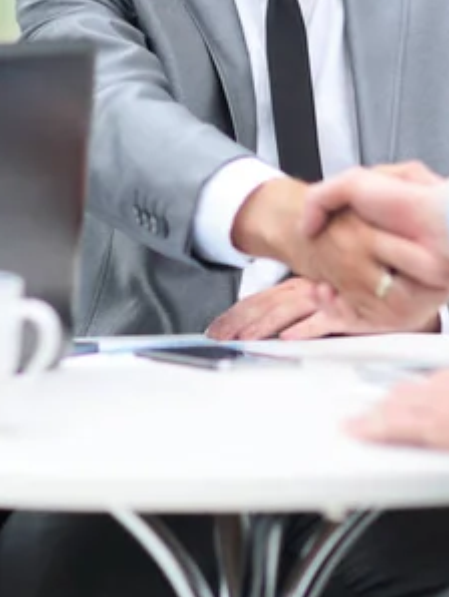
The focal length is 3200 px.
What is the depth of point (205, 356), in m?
2.141
